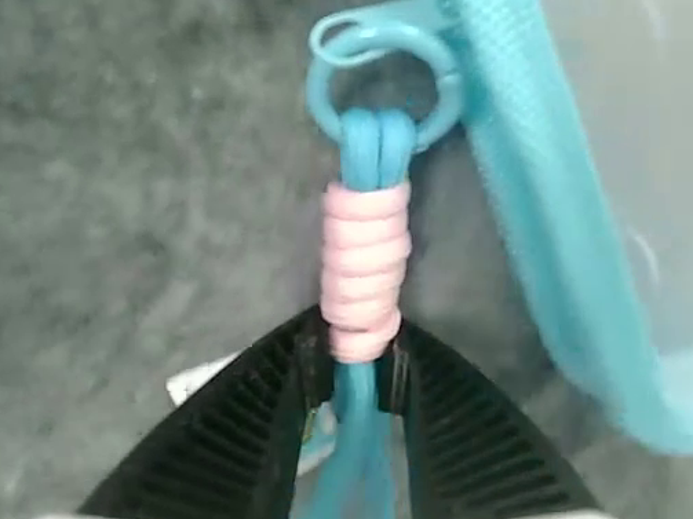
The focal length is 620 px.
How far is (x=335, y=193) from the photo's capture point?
0.333 ft

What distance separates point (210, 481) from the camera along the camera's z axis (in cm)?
8.7

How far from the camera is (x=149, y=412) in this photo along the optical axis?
130mm

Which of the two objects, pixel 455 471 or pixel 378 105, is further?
pixel 378 105

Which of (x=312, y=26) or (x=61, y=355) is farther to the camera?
(x=61, y=355)

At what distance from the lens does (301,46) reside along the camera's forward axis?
10.4 cm

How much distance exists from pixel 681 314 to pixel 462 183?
0.187ft

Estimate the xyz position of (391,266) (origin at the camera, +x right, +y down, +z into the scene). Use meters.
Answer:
(0.008, 0.001, 0.106)

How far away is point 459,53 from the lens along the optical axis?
9.5cm

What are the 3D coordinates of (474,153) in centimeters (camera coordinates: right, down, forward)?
(2.3, -1.9, 11.1)

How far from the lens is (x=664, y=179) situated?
11.5 centimetres

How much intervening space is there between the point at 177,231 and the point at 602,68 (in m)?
0.082

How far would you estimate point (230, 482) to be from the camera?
87mm

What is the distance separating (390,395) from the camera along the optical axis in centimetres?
11.4

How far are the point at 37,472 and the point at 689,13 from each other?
6.07 inches

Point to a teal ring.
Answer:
[317, 87]
